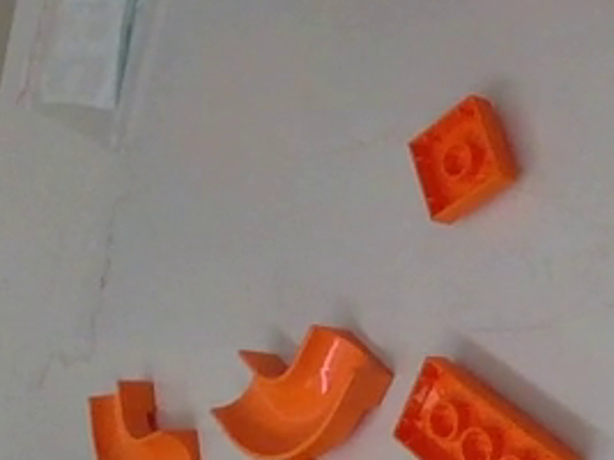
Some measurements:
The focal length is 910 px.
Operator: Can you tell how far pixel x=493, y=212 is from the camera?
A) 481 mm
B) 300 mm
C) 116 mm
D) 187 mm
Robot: B
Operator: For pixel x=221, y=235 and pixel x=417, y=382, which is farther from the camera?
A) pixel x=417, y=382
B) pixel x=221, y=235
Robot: B
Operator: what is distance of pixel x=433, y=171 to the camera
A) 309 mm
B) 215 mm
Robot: A
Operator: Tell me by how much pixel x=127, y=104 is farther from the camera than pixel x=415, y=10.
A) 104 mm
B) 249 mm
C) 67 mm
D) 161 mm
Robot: D
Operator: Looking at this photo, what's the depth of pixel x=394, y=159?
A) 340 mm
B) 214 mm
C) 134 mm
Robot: A
